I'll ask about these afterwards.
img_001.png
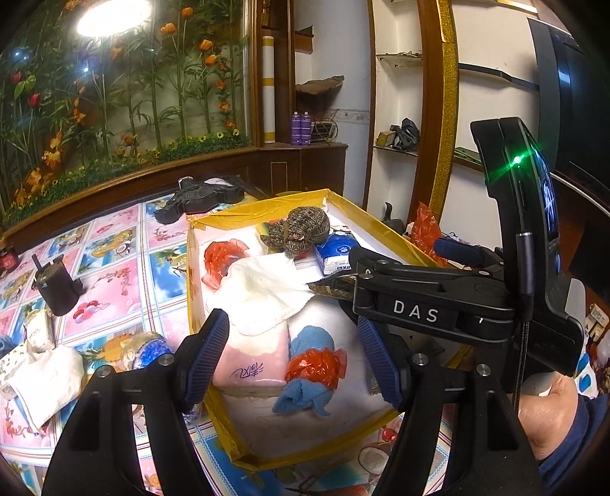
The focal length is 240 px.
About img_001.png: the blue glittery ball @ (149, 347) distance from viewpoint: 148 mm
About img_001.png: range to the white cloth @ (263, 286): 211 mm
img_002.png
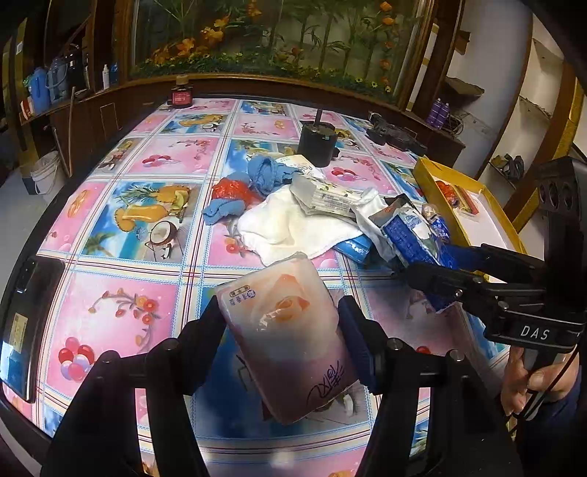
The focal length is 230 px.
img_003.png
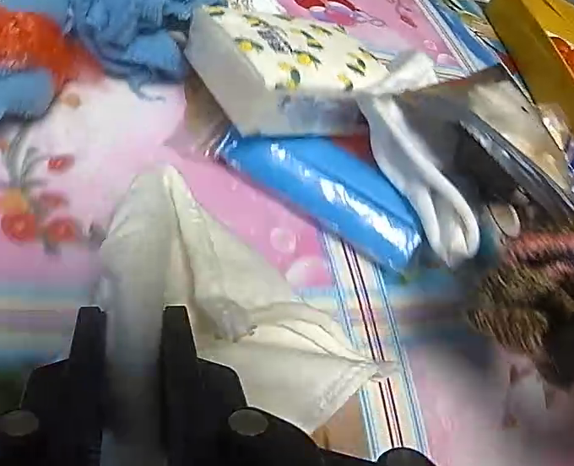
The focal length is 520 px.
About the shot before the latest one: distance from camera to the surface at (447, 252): 140 mm
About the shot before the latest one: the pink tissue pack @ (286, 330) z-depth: 95 mm
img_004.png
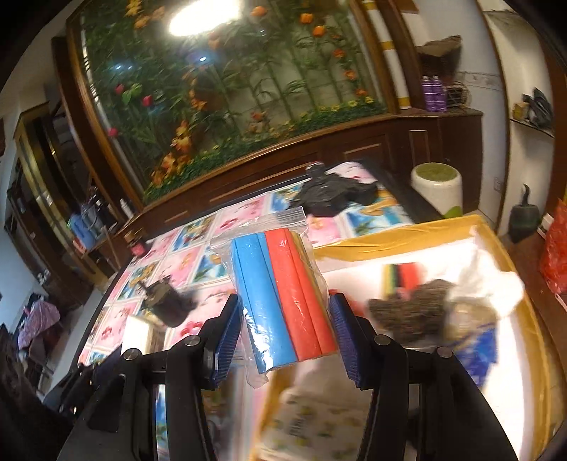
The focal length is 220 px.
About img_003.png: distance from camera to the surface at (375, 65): 183 mm
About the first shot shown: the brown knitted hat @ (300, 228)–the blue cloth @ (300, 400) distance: 170 mm
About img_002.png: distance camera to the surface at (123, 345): 130 mm
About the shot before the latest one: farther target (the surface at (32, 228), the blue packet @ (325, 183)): the blue packet @ (325, 183)
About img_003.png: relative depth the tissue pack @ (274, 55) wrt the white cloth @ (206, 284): 33 mm
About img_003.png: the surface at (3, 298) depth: 128 mm
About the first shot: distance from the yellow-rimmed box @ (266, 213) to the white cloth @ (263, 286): 173 mm
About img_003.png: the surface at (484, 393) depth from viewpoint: 181 mm
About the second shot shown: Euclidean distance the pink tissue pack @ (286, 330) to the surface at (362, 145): 473 mm
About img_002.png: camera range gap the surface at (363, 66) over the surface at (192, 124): 652 mm
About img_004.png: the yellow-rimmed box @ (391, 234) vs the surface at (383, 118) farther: the surface at (383, 118)
